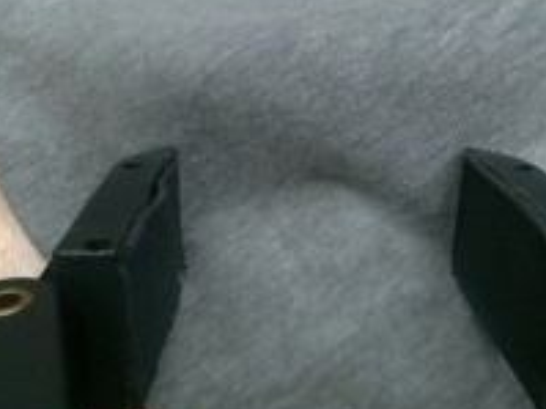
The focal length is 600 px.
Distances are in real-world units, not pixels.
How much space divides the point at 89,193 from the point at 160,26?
0.100 feet

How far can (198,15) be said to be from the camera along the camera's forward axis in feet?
0.336

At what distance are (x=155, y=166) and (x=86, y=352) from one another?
0.029 m

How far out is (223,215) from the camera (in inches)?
3.80

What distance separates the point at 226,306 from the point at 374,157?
0.105 feet

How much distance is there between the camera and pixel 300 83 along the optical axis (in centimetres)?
8.5

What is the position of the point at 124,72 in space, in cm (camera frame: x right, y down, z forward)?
(-2.4, -2.2, 9.5)

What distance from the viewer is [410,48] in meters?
0.081

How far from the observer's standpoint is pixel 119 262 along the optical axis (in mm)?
70

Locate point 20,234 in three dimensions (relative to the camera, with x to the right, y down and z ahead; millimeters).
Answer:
(-43, 5, 100)

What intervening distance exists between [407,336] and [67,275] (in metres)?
0.049

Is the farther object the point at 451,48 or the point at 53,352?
the point at 451,48

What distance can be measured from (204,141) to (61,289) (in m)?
0.035

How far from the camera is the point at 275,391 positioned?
3.41 inches

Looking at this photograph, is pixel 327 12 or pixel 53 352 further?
pixel 327 12

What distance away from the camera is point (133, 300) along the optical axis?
2.86 inches

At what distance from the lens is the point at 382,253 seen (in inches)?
3.67

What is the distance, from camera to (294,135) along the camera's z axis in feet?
0.296

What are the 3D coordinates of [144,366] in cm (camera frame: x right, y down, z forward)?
(-1.6, 2.0, 7.5)
